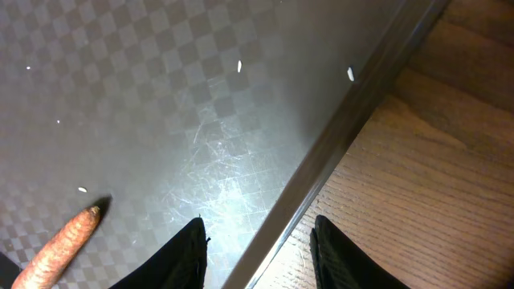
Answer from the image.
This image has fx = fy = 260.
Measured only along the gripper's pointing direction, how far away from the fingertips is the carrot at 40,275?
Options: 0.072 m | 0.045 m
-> 0.072 m
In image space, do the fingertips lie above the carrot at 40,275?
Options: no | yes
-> yes
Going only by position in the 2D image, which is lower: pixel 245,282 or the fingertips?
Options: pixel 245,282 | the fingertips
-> pixel 245,282
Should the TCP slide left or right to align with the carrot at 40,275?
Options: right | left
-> left
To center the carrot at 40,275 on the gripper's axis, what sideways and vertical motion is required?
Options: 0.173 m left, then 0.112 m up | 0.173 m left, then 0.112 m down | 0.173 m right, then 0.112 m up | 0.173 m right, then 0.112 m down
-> 0.173 m left, then 0.112 m down
